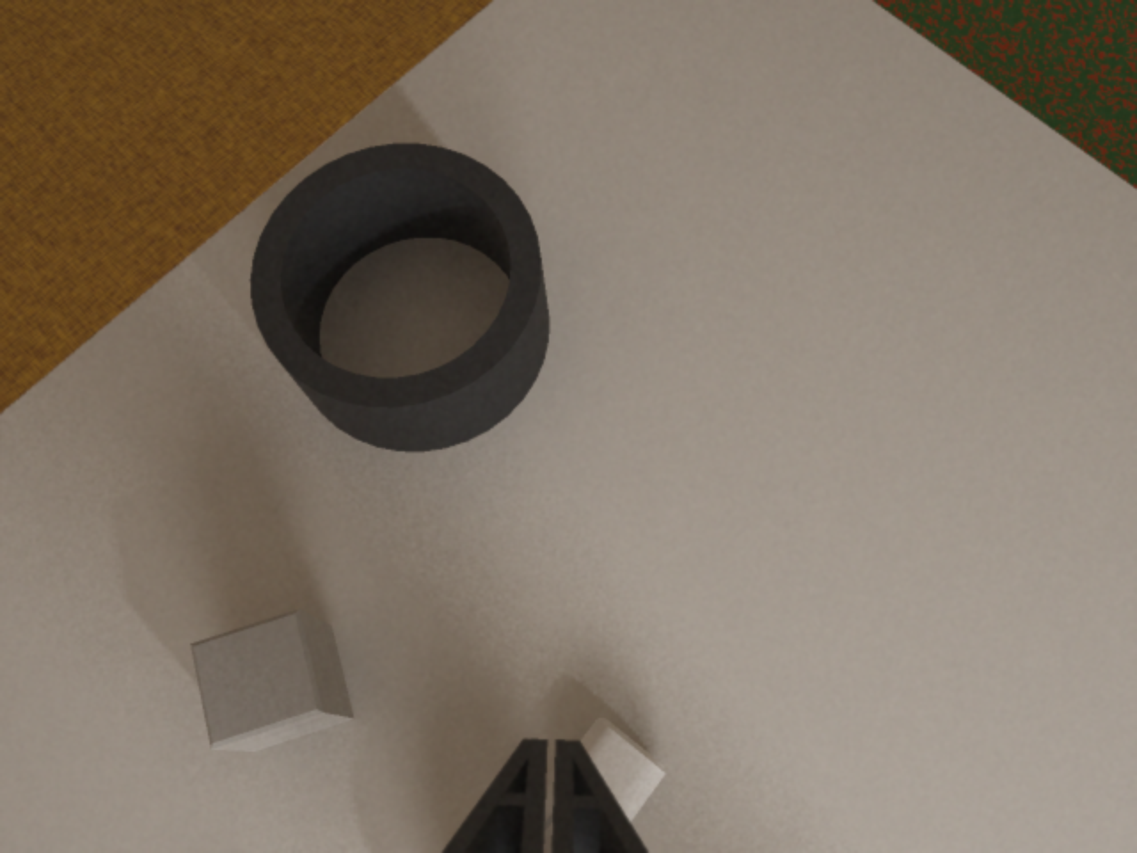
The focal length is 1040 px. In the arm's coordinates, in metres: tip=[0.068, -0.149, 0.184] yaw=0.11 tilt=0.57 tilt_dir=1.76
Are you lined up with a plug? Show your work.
Plug: pixel (622, 766)
Spot straight below the gripper: (586, 770)
Offset right in the image ≈ 0.011 m
Offset up in the image ≈ 0.001 m
Image right, in the arm's axes = (cos(yaw), sin(yaw)) = (cos(0.11), sin(0.11)) = (0.994, 0.110)
Image up, in the arm's axes = (-sin(yaw), cos(yaw)) = (-0.110, 0.994)
Move = offset right × image right + offset up × image up = 0.011 × (0.994, 0.110) + 0.001 × (-0.110, 0.994) = (0.011, 0.002) m
Target = tip + move = (0.068, -0.149) + (0.011, 0.002) = (0.079, -0.147) m
Distance to move = √(0.011² + 0.002²) = 0.011 m
Lined up (within 0.02 m)? 0.011 < 0.02, so yes
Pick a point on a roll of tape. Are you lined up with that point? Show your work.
Roll of tape: pixel (377, 217)
Spot straight below the gripper: (586, 770)
Offset right in the image ≈ -0.081 m
Offset up in the image ≈ 0.189 m
Image right, in the arm's axes = (cos(yaw), sin(yaw)) = (cos(0.11), sin(0.11)) = (0.994, 0.110)
Image up, in the arm's axes = (-sin(yaw), cos(yaw)) = (-0.110, 0.994)
Move = offset right × image right + offset up × image up = -0.081 × (0.994, 0.110) + 0.189 × (-0.110, 0.994) = (-0.101, 0.179) m
Target = tip + move = (0.068, -0.149) + (-0.101, 0.179) = (-0.033, 0.030) m
Distance to move = √((-0.101)² + 0.179²) = 0.206 m
Lined up (within 0.02 m)? 0.206 ≥ 0.02, so no
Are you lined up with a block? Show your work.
Block: pixel (270, 683)
Spot straight below the gripper: (586, 770)
Offset right in the image ≈ -0.093 m
Offset up in the image ≈ 0.021 m
Image right, in the arm's axes = (cos(yaw), sin(yaw)) = (cos(0.11), sin(0.11)) = (0.994, 0.110)
Image up, in the arm's axes = (-sin(yaw), cos(yaw)) = (-0.110, 0.994)
Move = offset right × image right + offset up × image up = -0.093 × (0.994, 0.110) + 0.021 × (-0.110, 0.994) = (-0.095, 0.011) m
Target = tip + move = (0.068, -0.149) + (-0.095, 0.011) = (-0.027, -0.138) m
Distance to move = √((-0.095)² + 0.011²) = 0.096 m
Lined up (within 0.02 m)? 0.096 ≥ 0.02, so no
